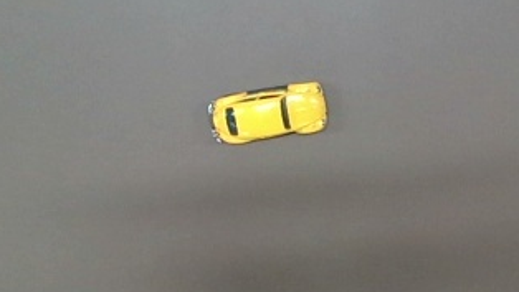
**Would you mind estimating how wide the yellow beetle car is? (Unit: centimetres)**
4.7 centimeters

**Looking at this photo, what's the depth of the yellow beetle car? (Unit: centimetres)**
58.2 centimeters

**Measure longest side of the yellow beetle car. (Unit: centimetres)**
10.7 centimeters

